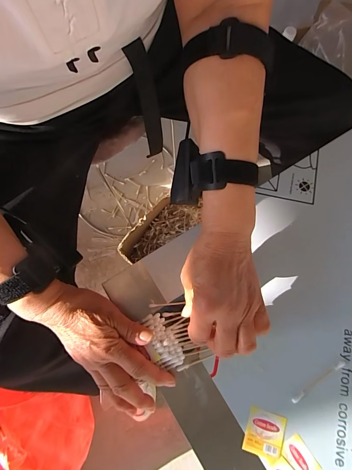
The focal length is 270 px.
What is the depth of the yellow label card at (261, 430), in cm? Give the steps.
Edge pixels: (270, 412), (259, 457)
Actual span ≈ 4.9 cm
Apparent span = √((270 - 259)² + (457 - 412)²) = 46 px
Distance from the camera = focal length · actual span / apparent span = 270 · 4.9 / 46 = 28.8 cm
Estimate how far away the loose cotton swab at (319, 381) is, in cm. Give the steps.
Edge pixels: (292, 402), (344, 361)
Actual span ≈ 7.5 cm
Apparent span = √((344 - 292)² + (402 - 361)²) = 66 px
Distance from the camera = focal length · actual span / apparent span = 270 · 7.5 / 66 = 30.7 cm
